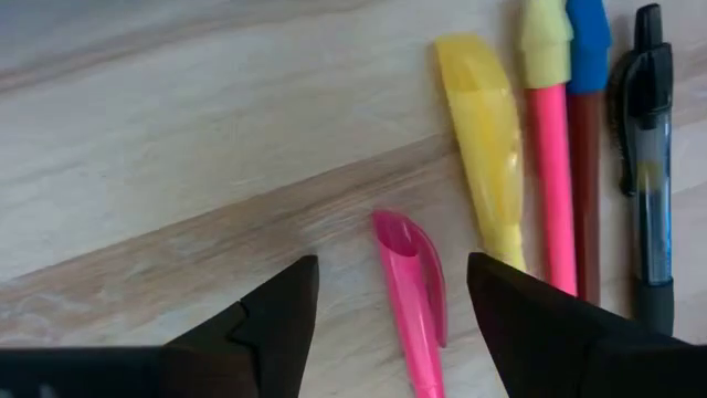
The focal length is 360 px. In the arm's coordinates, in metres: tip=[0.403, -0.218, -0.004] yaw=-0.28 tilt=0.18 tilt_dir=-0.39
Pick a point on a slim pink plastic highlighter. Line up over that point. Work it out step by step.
Slim pink plastic highlighter: at (411, 290)
Spot straight below the gripper: (389, 266)
Gap right in the picture ≈ 0.004 m
Gap up in the picture ≈ -0.003 m
Picture right, in the arm's axes = (cos(yaw), sin(yaw)) = (cos(-0.28), sin(-0.28)) = (0.961, -0.276)
Picture up, in the arm's axes = (-sin(yaw), cos(yaw)) = (0.276, 0.961)
Move = gap right * picture right + gap up * picture up = 0.004 * (0.961, -0.276) + (-0.003) * (0.276, 0.961) = (0.003, -0.004) m
Target = tip + move = (0.403, -0.218) + (0.003, -0.004) = (0.406, -0.222) m
Length of the move = sqrt(0.003^2 + (-0.004)^2) = 0.005 m
Lined up before moving (within 0.02 m)? 0.005 < 0.02, so yes
